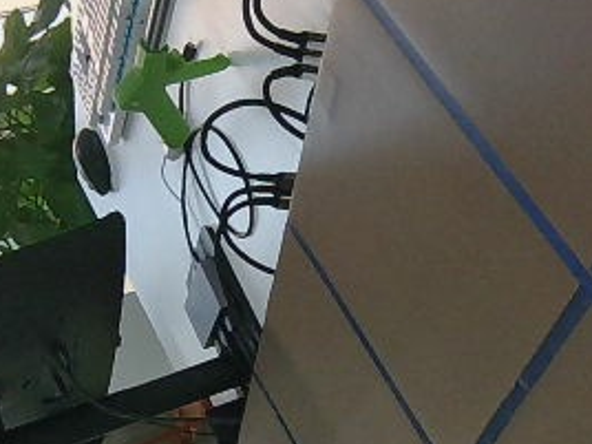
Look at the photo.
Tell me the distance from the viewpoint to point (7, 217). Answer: Roughly 2958 millimeters.
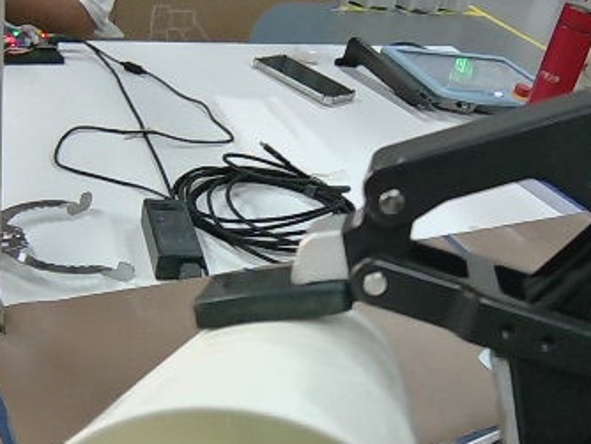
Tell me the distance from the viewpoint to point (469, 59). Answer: Roughly 1543 millimeters.
